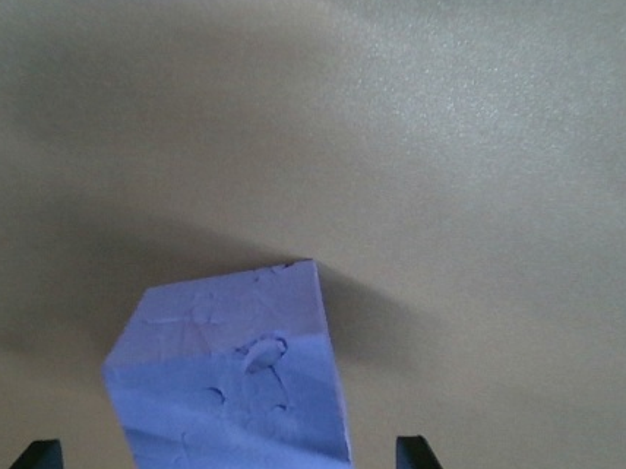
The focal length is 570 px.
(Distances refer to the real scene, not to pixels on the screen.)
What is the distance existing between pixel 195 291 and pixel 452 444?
4.69 inches

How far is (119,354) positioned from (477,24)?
0.148 m

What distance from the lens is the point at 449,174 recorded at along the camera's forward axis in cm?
19.5

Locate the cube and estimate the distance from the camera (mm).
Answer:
(236, 412), 152 mm

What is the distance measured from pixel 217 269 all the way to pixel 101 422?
0.268ft

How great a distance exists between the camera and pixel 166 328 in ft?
0.546

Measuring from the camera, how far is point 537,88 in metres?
0.189

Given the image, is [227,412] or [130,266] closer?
[227,412]

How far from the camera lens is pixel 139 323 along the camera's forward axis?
173mm

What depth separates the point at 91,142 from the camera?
18.7 centimetres

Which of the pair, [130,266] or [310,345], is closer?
[310,345]

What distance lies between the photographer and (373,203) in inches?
7.77

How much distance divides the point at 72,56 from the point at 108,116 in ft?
0.072

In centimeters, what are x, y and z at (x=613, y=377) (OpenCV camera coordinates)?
(11.2, 5.4, 21.9)

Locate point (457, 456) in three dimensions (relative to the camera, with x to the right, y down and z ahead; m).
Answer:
(0.057, 0.088, 0.227)

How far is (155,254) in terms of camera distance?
0.655 ft

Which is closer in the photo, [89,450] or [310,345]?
[310,345]

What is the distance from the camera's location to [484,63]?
18.6cm
